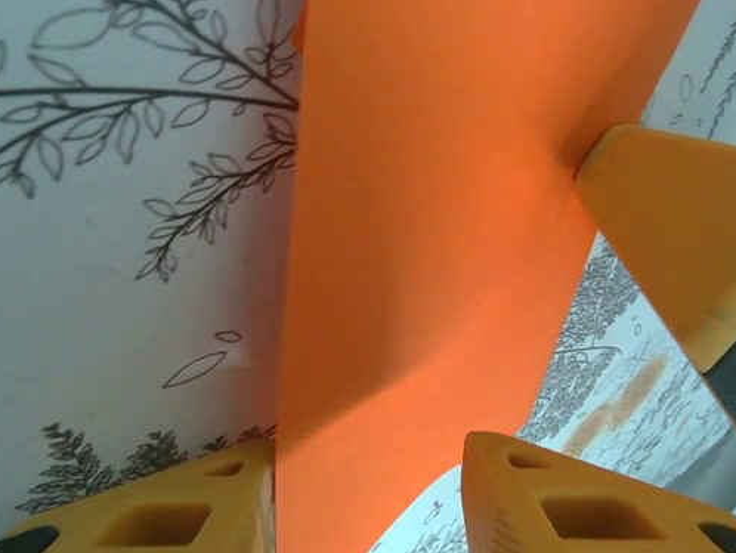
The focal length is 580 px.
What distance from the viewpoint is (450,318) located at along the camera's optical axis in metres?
0.115

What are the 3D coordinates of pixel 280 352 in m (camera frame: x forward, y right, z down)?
(0.091, -0.014, 0.012)

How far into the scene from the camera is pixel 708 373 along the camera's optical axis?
8.9cm

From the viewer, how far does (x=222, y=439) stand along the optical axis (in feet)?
0.305

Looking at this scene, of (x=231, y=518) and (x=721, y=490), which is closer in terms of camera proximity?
(x=231, y=518)

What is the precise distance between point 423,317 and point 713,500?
71.8 cm

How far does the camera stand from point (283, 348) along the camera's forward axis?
87 mm

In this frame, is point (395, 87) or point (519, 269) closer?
point (395, 87)

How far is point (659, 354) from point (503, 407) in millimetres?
125

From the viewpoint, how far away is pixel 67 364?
2.68 inches

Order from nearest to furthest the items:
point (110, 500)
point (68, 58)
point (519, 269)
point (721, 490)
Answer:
point (68, 58), point (110, 500), point (519, 269), point (721, 490)

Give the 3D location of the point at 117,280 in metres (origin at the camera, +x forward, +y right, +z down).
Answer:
(0.067, -0.029, 0.000)

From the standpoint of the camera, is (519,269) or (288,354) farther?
(519,269)

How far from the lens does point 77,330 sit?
6.7cm

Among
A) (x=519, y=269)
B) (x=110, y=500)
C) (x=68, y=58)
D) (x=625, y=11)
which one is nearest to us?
(x=68, y=58)

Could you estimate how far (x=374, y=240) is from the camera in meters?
0.088

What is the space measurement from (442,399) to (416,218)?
5.5 centimetres

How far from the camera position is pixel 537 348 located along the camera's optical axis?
154 millimetres

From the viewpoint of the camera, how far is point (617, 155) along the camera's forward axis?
104 millimetres

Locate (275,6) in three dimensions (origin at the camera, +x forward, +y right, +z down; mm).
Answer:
(62, -10, -30)

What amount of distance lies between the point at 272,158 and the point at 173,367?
31 mm

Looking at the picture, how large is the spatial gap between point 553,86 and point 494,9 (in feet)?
0.077

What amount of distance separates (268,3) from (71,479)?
6.5 cm
